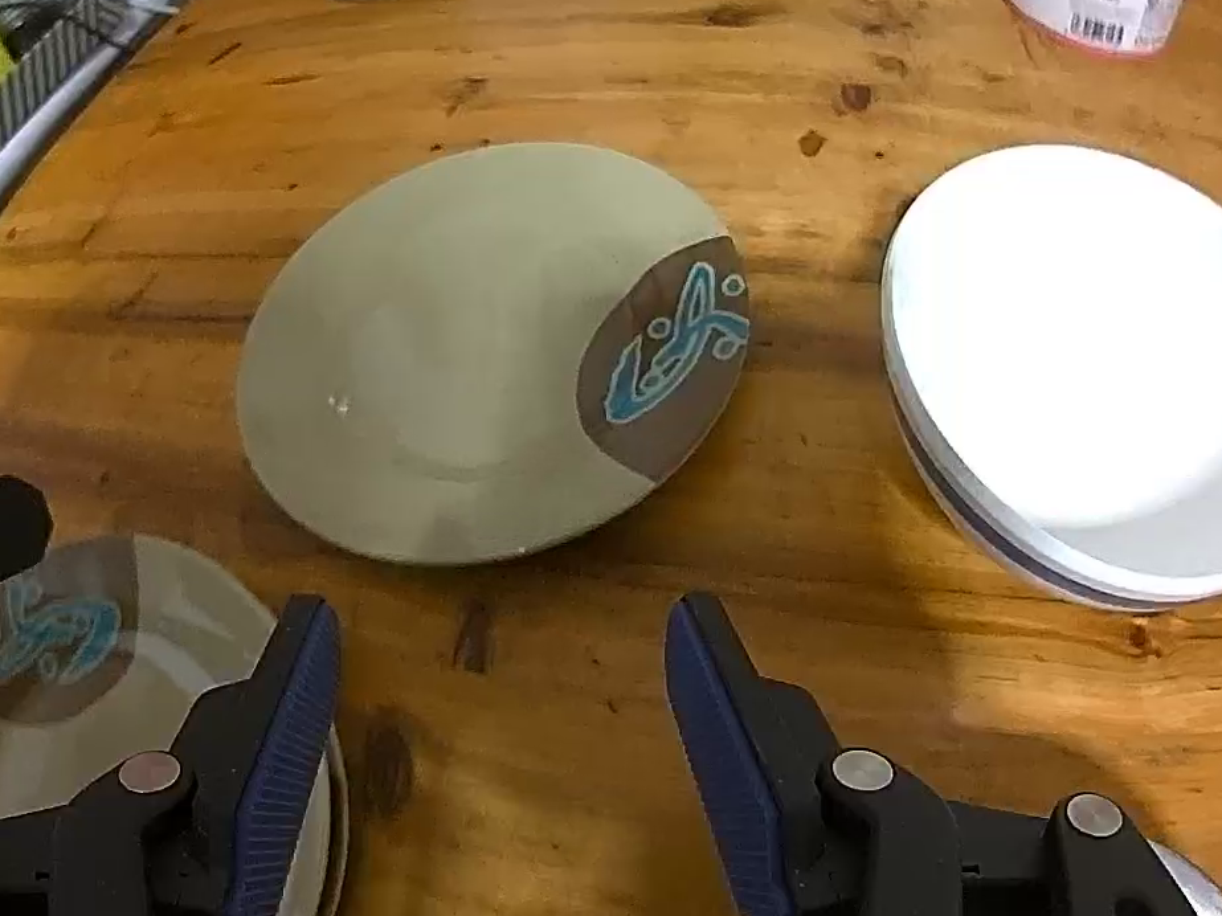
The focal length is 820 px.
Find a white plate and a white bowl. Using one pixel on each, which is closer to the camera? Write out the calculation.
White plate: at (486, 360), depth ≈ 23.3 cm
White bowl: at (1104, 360), depth ≈ 15.6 cm
Depths: 15.6 < 23.3
Closer: white bowl
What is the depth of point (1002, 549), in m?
0.12
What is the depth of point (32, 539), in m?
0.14
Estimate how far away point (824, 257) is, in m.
0.23
